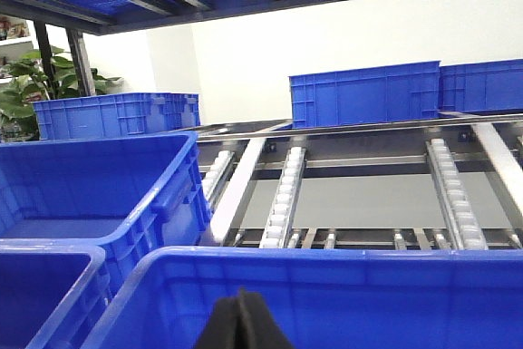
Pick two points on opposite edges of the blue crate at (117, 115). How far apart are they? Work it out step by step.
Physical size ≈ 71.0 cm
Edge pixels: (38, 121), (197, 109)
Size in pixels = √((197 − 38)² + (121 − 109)²) = 159 px
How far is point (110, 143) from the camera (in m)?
0.794
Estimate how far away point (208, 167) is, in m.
1.139
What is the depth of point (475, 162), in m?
0.984
